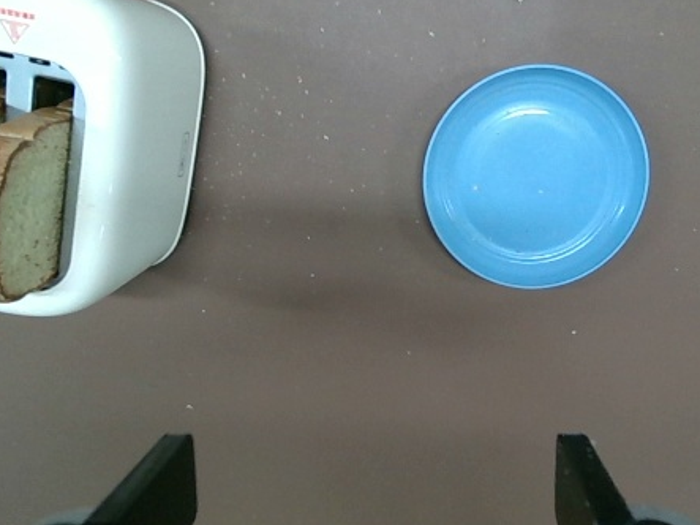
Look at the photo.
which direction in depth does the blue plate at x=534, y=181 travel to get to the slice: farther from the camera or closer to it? closer
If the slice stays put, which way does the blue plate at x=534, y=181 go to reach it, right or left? left
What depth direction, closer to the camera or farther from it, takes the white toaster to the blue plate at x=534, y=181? farther
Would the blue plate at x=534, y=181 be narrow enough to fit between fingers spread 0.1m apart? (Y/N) N
